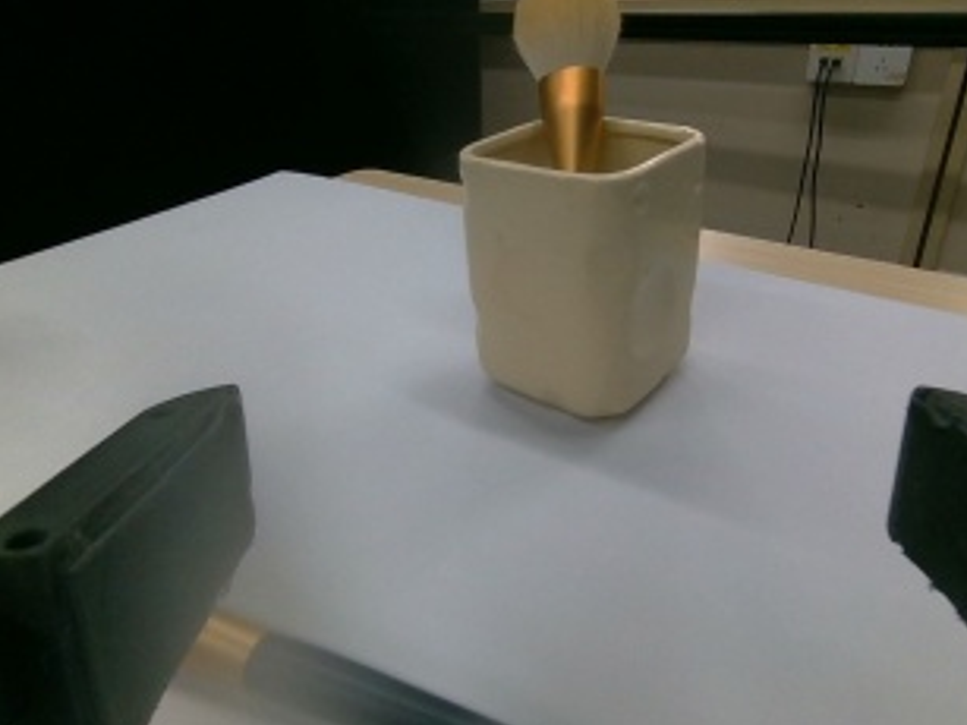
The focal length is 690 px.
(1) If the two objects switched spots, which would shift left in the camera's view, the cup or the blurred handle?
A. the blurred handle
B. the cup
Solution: B
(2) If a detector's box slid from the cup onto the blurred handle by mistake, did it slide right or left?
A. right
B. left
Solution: B
